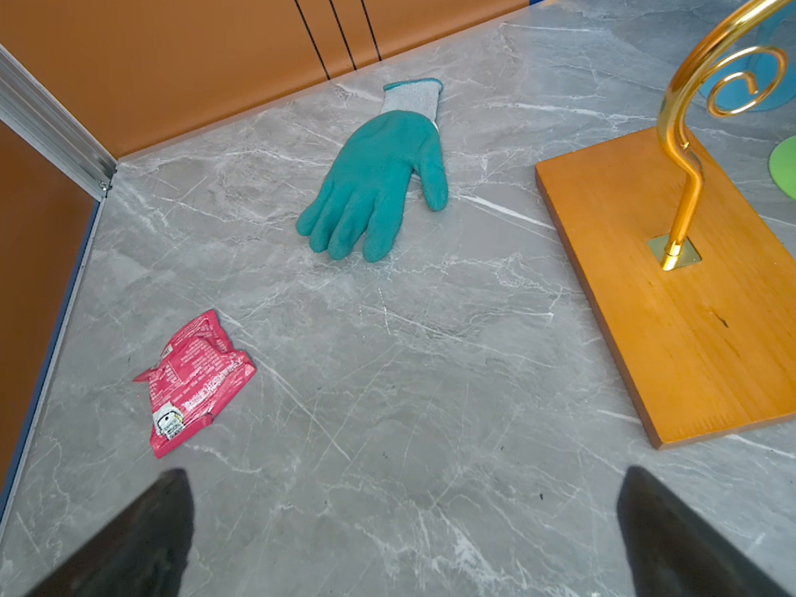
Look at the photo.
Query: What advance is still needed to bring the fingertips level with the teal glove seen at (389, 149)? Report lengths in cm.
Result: The teal glove seen at (389, 149) is 35.2 centimeters ahead.
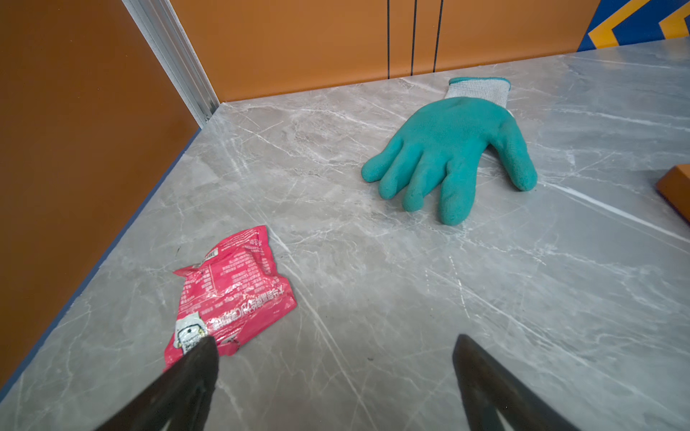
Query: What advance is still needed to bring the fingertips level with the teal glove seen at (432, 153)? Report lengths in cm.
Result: The teal glove seen at (432, 153) is 15.6 centimeters ahead.
